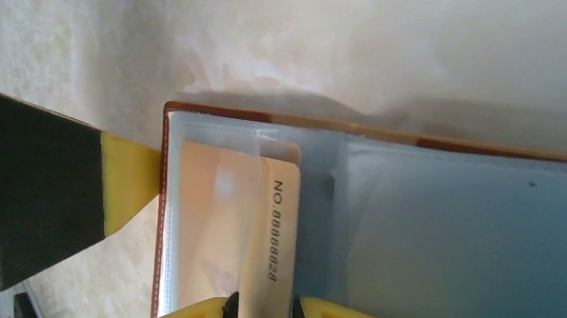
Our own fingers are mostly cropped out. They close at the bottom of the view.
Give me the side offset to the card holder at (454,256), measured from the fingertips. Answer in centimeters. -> 3.9cm right.
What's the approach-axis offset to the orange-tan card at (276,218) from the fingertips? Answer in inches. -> 0.6in.
